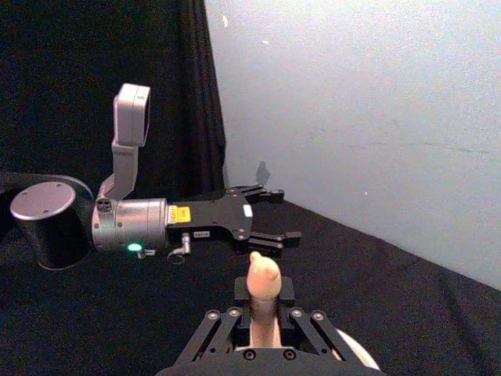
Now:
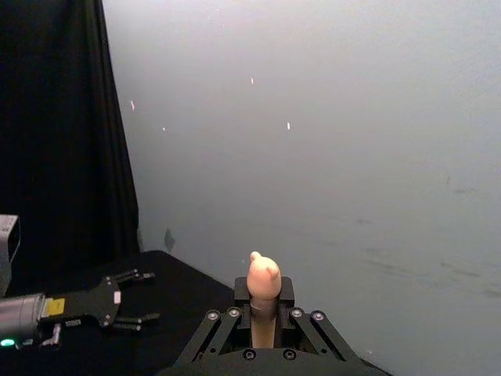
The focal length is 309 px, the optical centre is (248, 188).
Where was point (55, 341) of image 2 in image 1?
[187, 251]
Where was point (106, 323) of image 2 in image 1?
[241, 237]
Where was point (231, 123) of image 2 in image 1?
[370, 13]
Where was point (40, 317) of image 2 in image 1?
[167, 223]
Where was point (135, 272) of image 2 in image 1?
[261, 187]
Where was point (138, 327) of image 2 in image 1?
[280, 245]
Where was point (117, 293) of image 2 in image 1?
[247, 206]
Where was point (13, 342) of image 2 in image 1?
[139, 248]
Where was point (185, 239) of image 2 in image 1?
[283, 171]
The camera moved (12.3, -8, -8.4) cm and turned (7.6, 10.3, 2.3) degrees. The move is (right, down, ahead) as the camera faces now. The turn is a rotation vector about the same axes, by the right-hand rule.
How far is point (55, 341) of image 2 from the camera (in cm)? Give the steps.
Match in image 1: (187, 251)
Lens distortion: small
With the camera's turn undone = (187, 251) rotated by (-7.6, -10.3, -2.3) degrees = (127, 304)
Disparity in x = 127 - 55 = 72 px
Pixels from centre = 127 - 248 = -121 px
Depth = (focal length * move right - pixels from centre * move ahead) / disparity = (309 * 12.3 - (-121) * (-8.4)) / 72 = (3800.7 - 1016.4) / 72 = 2784.3 / 72 = 38.7 cm
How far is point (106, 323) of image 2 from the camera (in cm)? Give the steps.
Match in image 1: (241, 237)
Lens distortion: small
With the camera's turn undone = (241, 237) rotated by (-7.6, -10.3, -2.3) degrees = (186, 283)
Disparity in x = 186 - 106 = 80 px
Pixels from centre = 186 - 248 = -62 px
Depth = (focal length * move right - pixels from centre * move ahead) / disparity = (309 * 12.3 - (-62) * (-8.4)) / 80 = (3800.7 - 520.8) / 80 = 3279.9 / 80 = 41.0 cm
